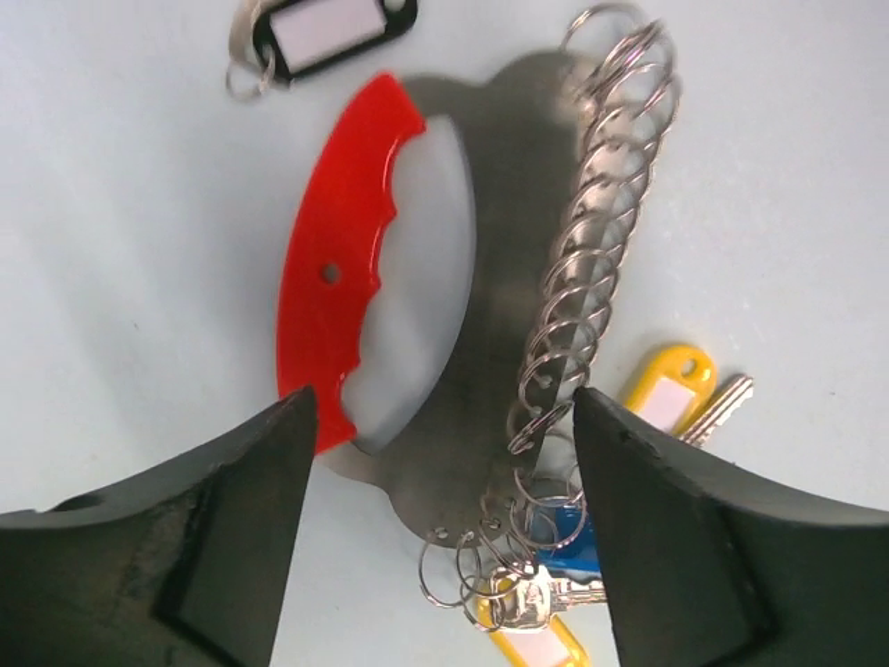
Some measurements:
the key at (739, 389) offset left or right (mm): right 90
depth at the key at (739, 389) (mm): 163
